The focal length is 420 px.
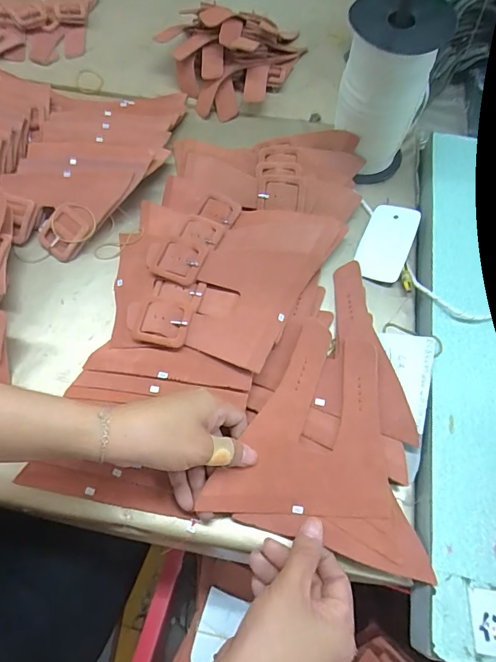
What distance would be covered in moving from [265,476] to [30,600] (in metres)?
0.281

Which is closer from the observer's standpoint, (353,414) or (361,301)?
(353,414)

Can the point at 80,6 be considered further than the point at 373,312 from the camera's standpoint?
Yes

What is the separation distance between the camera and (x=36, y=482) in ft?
1.187

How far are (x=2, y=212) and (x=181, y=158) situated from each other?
0.727 feet

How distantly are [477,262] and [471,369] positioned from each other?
125mm

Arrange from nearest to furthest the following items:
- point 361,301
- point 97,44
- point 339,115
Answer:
point 361,301
point 339,115
point 97,44

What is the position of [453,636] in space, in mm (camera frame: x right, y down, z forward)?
(144, 214, 304)

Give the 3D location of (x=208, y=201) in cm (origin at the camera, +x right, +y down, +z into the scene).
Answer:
(-4.4, -14.4, 45.9)

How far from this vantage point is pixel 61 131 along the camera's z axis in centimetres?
50.1

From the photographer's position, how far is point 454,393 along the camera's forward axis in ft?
1.239

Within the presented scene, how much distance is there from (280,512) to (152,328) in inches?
7.72

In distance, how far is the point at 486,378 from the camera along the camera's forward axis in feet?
1.265

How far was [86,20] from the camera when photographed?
0.625 m

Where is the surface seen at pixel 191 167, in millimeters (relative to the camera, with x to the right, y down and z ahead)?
(-71, -203, 513)

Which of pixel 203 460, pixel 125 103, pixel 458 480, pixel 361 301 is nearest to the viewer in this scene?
pixel 203 460

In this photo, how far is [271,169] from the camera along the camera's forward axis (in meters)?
0.459

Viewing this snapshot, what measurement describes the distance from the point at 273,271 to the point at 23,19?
1.899 ft

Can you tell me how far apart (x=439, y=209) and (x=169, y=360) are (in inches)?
13.54

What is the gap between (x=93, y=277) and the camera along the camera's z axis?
1.485 ft

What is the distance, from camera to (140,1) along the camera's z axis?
2.328 feet

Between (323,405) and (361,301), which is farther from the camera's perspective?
(361,301)

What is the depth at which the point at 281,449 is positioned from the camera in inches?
14.35
